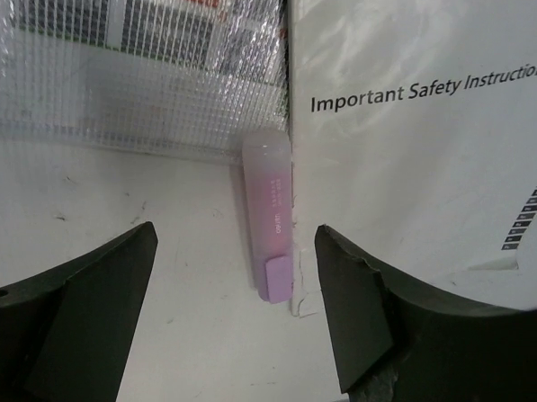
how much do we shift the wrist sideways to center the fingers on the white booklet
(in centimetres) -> right 8.9
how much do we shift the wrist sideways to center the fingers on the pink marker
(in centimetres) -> right 1.5
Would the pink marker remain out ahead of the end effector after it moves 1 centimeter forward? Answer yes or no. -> yes
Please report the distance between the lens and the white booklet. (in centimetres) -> 17.9
